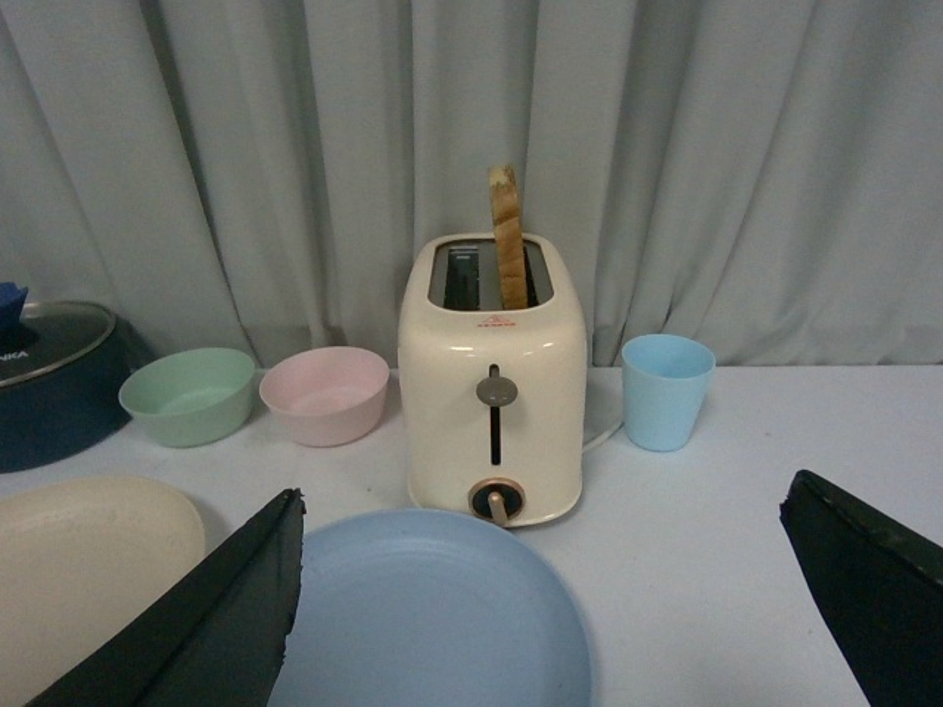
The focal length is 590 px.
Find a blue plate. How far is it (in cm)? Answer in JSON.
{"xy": [428, 607], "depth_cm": 37.4}
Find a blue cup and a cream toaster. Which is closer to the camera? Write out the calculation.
Blue cup: pixel (663, 408), depth: about 48.2 cm
Cream toaster: pixel (492, 376), depth: about 35.3 cm
Depths: 35.3 < 48.2
Answer: cream toaster
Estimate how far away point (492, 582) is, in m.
0.386
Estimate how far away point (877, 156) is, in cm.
48.5
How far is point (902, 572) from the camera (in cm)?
7.3
